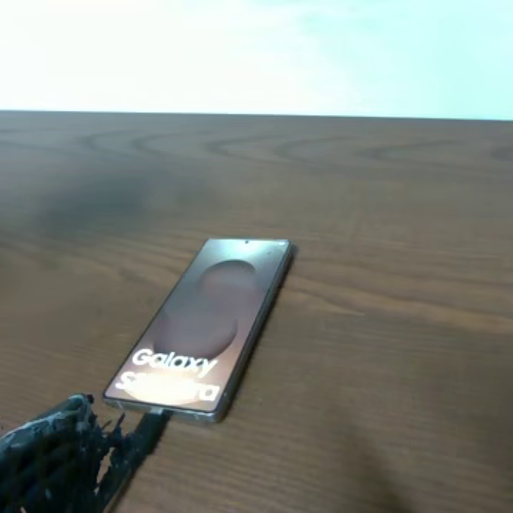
The sideways correction needed to align the end effector with the phone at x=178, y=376 is 3.2 in left.
The phone is at a depth of 10.6 in.
